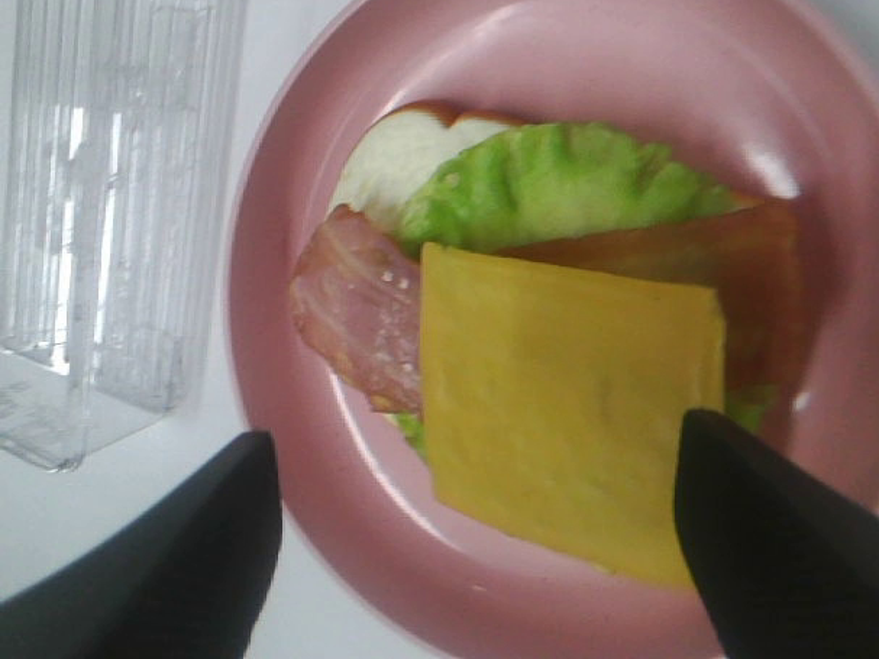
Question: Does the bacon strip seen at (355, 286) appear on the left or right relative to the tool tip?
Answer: left

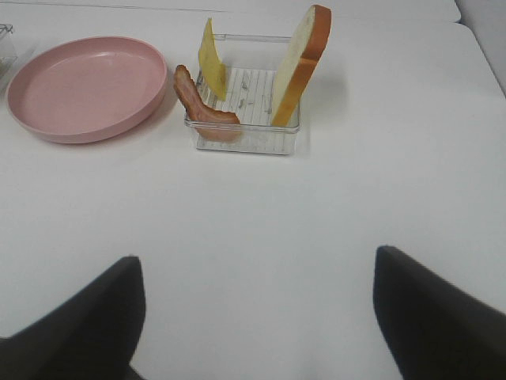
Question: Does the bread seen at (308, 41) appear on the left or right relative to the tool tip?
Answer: right

